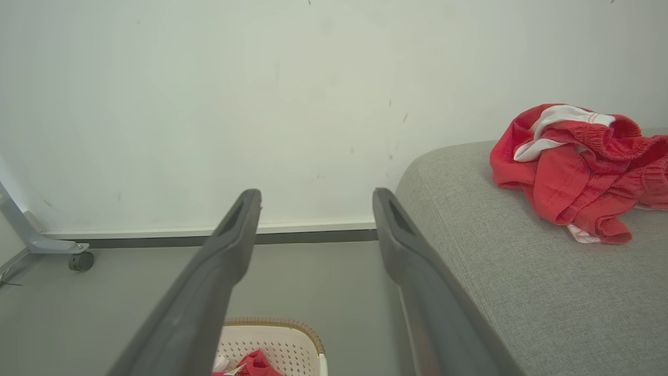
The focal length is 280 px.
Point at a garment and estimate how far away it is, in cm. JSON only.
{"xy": [574, 156], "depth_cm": 27.7}
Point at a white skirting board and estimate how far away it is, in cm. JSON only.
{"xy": [345, 226], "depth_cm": 75.4}
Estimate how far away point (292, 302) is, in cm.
65.1
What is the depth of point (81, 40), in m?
0.577
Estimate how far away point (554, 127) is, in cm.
28.9
